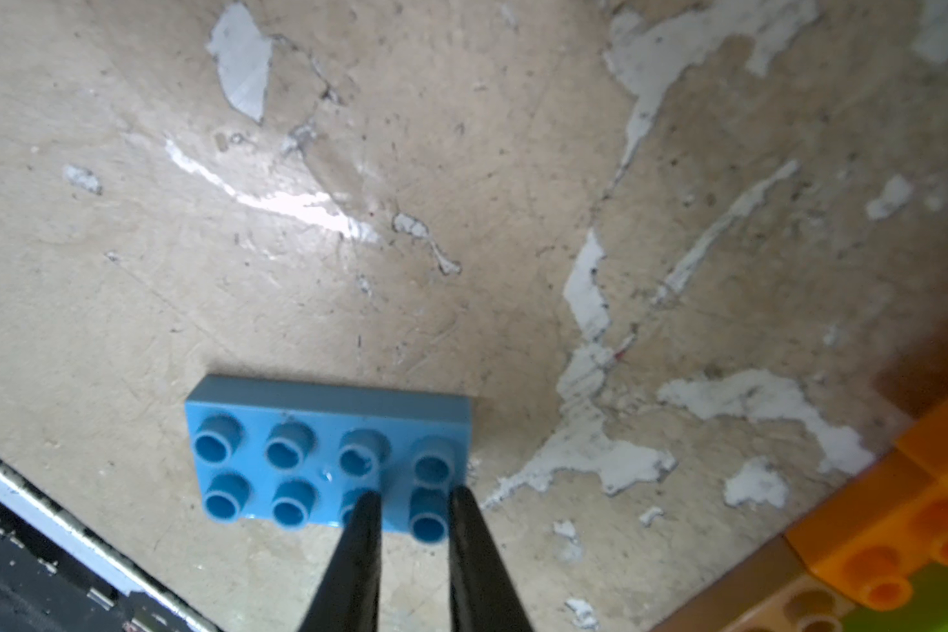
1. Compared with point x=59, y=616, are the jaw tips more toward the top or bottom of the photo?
top
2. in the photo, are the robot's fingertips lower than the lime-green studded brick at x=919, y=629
no
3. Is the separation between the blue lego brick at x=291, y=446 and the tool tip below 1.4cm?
no
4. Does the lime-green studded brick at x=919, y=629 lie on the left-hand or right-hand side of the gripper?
right
